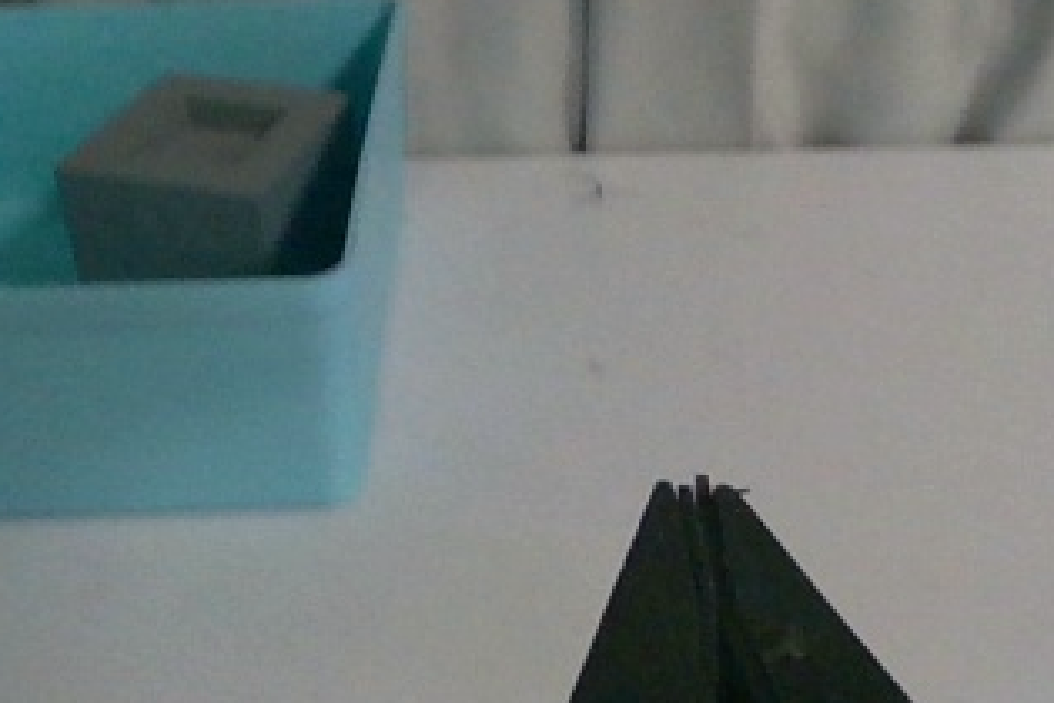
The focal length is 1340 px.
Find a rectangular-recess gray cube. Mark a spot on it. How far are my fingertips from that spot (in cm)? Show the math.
Where the fingertips would meet: pixel (638, 513), depth ≈ 10.0 cm
Rectangular-recess gray cube: pixel (192, 182), depth ≈ 50.2 cm
Ahead = object depth - fingertip depth = 50.2 - 10.0 = 40.2 cm
Right of the fingertips ≈ -13.6 cm
Down from the fingertips ≈ -3.4 cm
Distance = sqrt(ahead^2 + right^2 + down^2) = sqrt(40.2^2 + (-13.6)^2 + (-3.4)^2) = 42.6 cm
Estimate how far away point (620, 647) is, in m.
0.08
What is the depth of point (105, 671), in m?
0.42
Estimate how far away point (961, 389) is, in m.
0.53
